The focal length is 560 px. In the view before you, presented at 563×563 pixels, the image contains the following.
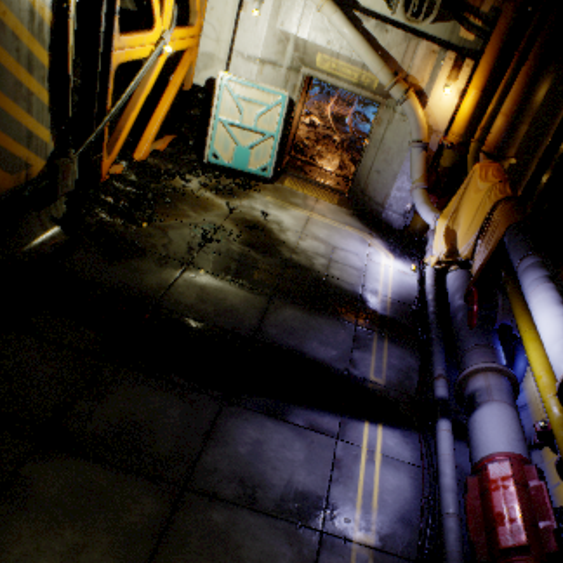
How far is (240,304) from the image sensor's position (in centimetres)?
902

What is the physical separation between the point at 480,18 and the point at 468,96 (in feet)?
5.10

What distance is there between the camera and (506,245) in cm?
884

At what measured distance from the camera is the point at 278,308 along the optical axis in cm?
926

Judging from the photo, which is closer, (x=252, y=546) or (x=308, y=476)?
(x=252, y=546)

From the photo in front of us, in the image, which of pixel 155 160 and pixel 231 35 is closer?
pixel 155 160

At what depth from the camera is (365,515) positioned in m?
5.85

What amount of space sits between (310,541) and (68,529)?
2282mm

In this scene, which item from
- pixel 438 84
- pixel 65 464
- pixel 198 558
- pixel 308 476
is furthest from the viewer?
pixel 438 84

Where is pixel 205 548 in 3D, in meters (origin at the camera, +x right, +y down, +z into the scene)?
(-0.71, 2.53, 5.02)

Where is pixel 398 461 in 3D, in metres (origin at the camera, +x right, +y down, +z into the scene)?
(1.51, 2.32, 6.77)

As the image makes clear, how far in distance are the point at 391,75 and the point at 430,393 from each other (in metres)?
7.65

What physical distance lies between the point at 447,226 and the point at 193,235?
535cm

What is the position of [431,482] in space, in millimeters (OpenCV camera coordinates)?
(1873, 2501, 6467)

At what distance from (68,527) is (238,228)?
294 inches

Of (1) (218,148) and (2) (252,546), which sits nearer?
(2) (252,546)

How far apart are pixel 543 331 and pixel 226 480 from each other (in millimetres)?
4005

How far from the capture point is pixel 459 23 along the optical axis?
1274 centimetres

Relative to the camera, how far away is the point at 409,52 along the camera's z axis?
1294cm

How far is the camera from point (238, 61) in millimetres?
13656

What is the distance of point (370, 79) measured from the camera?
13547mm

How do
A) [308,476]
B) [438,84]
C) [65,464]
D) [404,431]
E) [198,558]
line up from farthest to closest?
[438,84], [404,431], [308,476], [65,464], [198,558]

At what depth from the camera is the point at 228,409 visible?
6.80 meters
